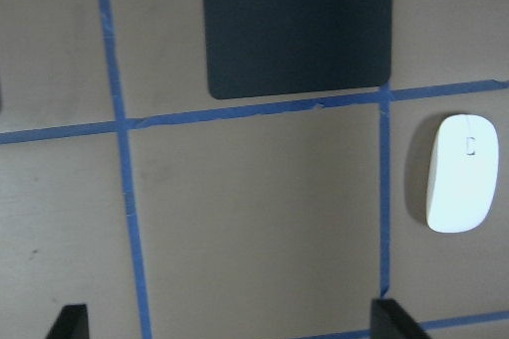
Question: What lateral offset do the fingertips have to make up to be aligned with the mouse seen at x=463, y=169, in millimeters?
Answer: Right by 232 mm

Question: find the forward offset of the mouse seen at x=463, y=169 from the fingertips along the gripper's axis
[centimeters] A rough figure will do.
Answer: 26 cm

